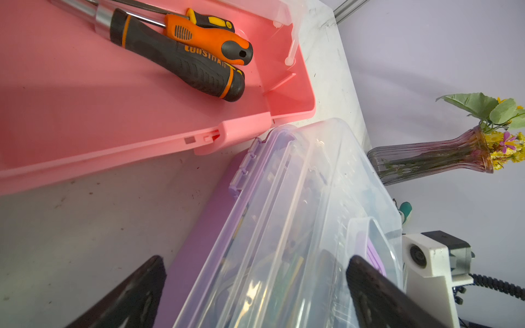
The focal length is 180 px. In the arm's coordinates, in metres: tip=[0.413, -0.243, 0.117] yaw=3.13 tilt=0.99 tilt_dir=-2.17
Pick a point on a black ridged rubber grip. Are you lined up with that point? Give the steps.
Black ridged rubber grip: at (198, 64)
Where the gripper would land if it went straight down: (190, 247)
Offset right in the picture ≈ -0.023 m (measured parallel to the ground, though from here the point appears right of the landing spot)
Offset up in the picture ≈ 0.150 m
Picture right, in the arm's axes = (cos(yaw), sin(yaw)) = (cos(3.13), sin(3.13)) = (-1.000, 0.012)
Picture up, in the arm's axes = (-sin(yaw), cos(yaw)) = (-0.012, -1.000)
Move = offset right × picture right + offset up × picture up = -0.023 × (-1.000, 0.012) + 0.150 × (-0.012, -1.000) = (0.021, -0.150) m
Target = tip + move = (0.413, -0.243) + (0.021, -0.150) = (0.434, -0.393) m
Distance to move = √(0.021² + (-0.150)²) = 0.151 m
Lined up (within 0.02 m)? 0.151 ≥ 0.02, so no
